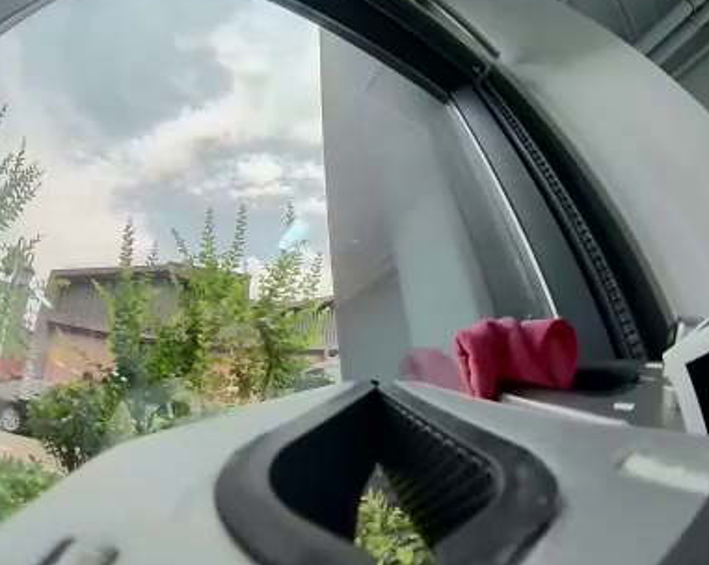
Is there a red cloth in this image? Write 1 for yes and 0 for no.

1

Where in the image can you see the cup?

No cup in view

Is the distance from the camera to the surface at column 501, row 303 greater than the distance to the surface at column 159, row 339? Write 1 for yes and 0 for no.

0

